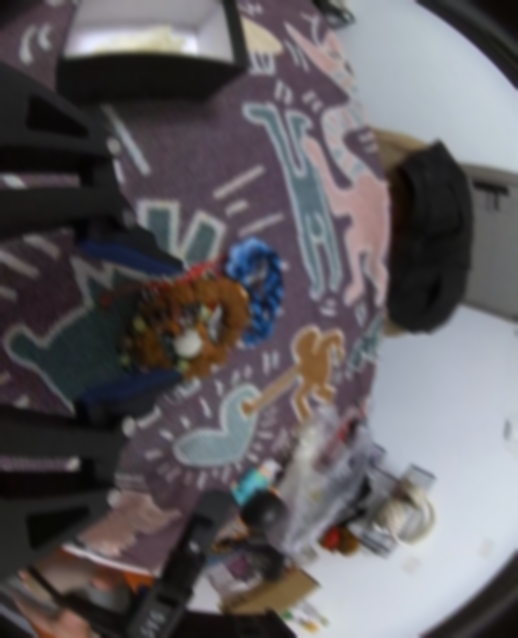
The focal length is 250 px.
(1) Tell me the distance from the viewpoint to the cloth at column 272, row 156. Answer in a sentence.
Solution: Measured from the camera, the cloth at column 272, row 156 is 0.197m away.
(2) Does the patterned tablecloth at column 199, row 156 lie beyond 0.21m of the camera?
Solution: no
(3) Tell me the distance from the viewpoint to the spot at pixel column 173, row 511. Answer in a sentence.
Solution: The photo places the spot at pixel column 173, row 511 at a depth of 0.230m.
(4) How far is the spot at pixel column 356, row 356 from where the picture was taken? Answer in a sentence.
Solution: The scene depth at the spot at pixel column 356, row 356 is 0.414m.
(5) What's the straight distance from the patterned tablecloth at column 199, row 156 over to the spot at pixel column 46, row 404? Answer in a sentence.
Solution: The 3D distance between the patterned tablecloth at column 199, row 156 and the spot at pixel column 46, row 404 comes to 0.215m.
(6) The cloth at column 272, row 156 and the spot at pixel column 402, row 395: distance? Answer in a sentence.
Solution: The real-world distance between the cloth at column 272, row 156 and the spot at pixel column 402, row 395 is approximately 1.050m.
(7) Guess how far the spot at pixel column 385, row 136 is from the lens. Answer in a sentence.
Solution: From the lens, the spot at pixel column 385, row 136 is about 0.375m away.
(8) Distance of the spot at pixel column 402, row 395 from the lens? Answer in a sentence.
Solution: The distance between the lens and the spot at pixel column 402, row 395 is 0.913m.
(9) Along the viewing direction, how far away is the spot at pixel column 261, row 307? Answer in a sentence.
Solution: From where the picture was taken, the spot at pixel column 261, row 307 is about 0.202m away.
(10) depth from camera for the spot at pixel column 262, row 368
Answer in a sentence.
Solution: From the viewpoint of this photo, the spot at pixel column 262, row 368 is 0.261m away.
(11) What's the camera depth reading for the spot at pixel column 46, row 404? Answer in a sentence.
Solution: The spot at pixel column 46, row 404 sits 0.123m from the camera.
